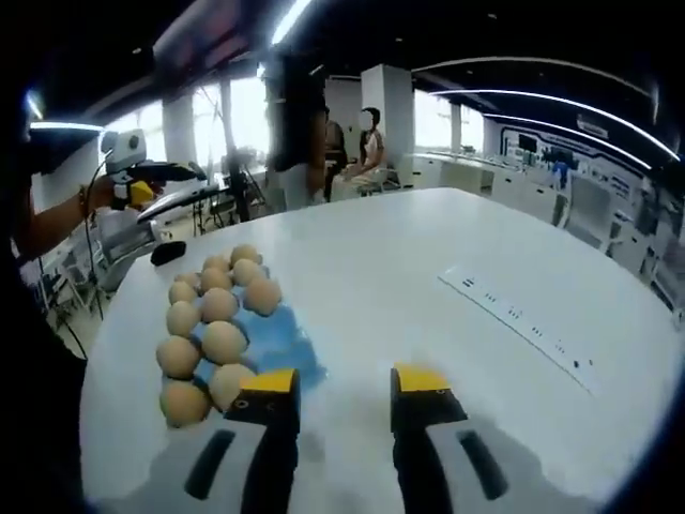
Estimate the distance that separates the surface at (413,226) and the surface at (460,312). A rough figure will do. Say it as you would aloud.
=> Twenty-eight centimetres.
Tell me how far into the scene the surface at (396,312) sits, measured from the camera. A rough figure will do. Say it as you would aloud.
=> Twenty-five centimetres.
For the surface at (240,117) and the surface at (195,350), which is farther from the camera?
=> The surface at (240,117).
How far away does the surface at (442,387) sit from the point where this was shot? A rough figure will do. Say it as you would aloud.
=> Eight centimetres.
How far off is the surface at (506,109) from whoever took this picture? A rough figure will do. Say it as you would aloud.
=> Four hundred one centimetres.
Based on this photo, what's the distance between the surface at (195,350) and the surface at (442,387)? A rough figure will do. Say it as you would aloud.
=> Nineteen centimetres.
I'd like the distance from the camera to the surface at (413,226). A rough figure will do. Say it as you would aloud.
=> Forty-eight centimetres.
